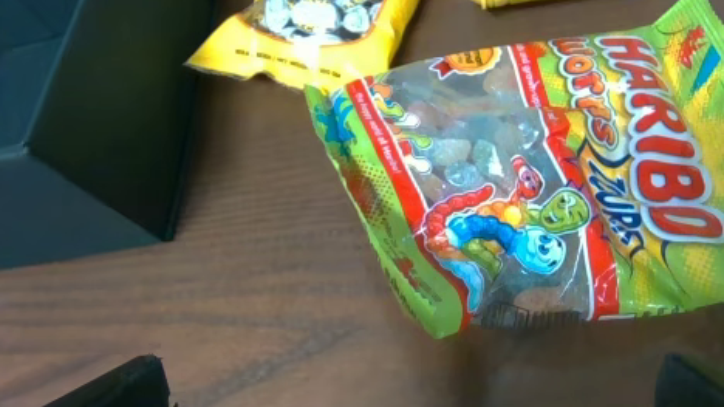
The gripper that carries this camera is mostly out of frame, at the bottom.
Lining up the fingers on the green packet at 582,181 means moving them 62 mm right and 7 mm up.
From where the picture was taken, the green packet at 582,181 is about 175 mm away.
